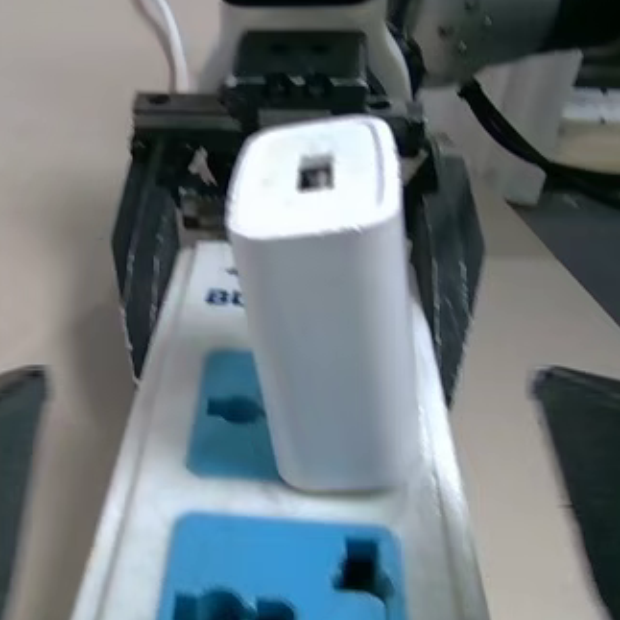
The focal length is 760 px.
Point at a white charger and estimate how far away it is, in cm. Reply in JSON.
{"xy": [313, 208], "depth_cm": 10.3}
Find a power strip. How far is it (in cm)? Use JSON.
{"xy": [198, 490], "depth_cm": 11.5}
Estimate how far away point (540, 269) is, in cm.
25.6
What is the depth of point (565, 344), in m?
0.22
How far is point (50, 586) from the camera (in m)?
0.14
